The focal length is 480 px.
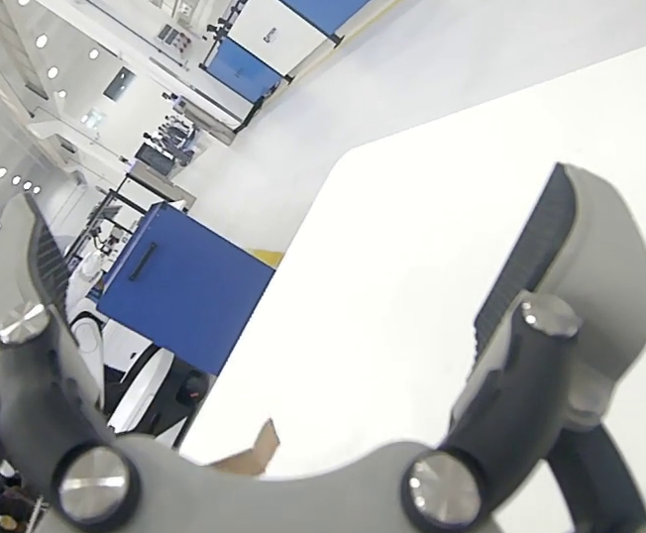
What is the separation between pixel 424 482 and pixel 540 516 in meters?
0.289

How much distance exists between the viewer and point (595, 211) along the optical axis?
86 millimetres

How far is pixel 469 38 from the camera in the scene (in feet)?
7.666

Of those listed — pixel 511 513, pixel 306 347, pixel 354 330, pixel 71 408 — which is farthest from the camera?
pixel 306 347

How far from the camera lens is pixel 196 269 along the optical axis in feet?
5.391

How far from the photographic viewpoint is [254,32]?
498.6 centimetres

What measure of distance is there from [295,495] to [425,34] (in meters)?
3.219

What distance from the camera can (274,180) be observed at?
3.879 metres

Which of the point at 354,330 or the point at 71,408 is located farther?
the point at 354,330

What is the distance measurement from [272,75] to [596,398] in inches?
232.06

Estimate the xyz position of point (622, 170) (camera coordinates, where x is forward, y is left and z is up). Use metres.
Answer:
(0.373, -0.225, 0.072)

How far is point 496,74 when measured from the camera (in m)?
1.958

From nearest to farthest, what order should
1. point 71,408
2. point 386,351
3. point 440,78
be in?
1. point 71,408
2. point 386,351
3. point 440,78

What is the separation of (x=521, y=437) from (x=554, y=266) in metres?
0.030

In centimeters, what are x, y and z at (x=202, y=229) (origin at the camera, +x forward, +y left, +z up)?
(165.4, 40.3, 12.8)

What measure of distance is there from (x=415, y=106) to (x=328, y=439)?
2233 millimetres

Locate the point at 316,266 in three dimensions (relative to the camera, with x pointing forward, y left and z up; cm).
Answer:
(71.3, 0.3, 0.3)

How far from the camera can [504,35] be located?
81.19 inches

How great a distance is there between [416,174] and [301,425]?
32.6 centimetres

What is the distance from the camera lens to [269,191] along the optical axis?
3.832 meters

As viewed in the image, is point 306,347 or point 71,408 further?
point 306,347

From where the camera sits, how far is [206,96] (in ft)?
15.440

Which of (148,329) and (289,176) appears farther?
(289,176)
